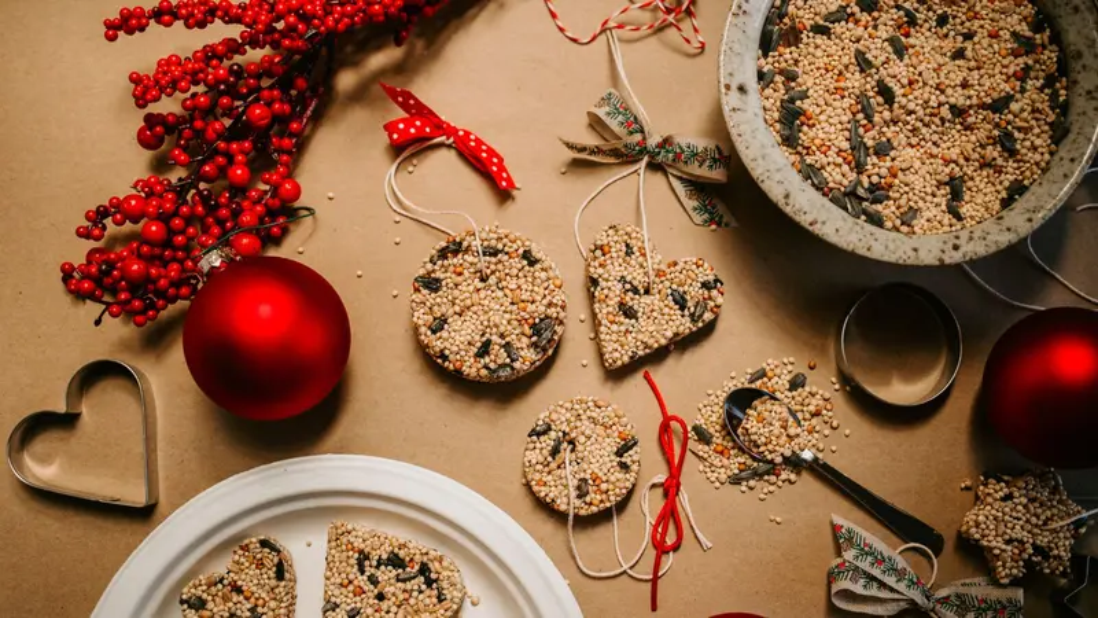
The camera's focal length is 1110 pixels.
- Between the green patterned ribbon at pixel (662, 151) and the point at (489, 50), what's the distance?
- 10.3 cm.
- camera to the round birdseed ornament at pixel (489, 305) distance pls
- 54.3 cm.
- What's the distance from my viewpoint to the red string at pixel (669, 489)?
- 54.4 cm.
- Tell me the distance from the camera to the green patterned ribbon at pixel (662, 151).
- 54.9 cm.
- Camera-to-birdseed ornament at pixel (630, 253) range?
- 54.9 cm.
